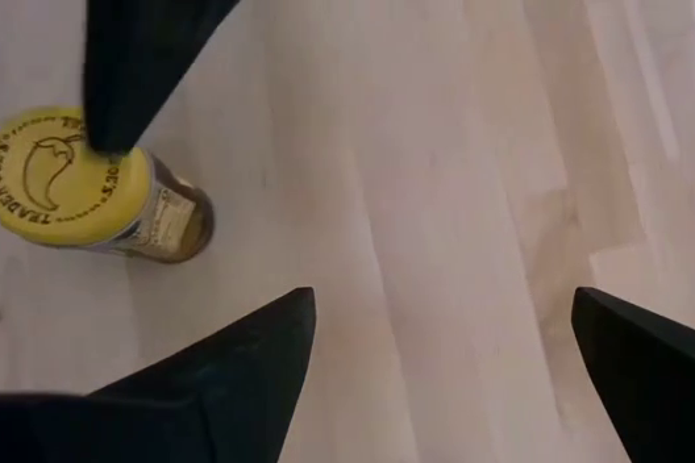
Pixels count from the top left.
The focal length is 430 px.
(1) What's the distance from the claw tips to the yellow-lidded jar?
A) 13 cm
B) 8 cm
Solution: A
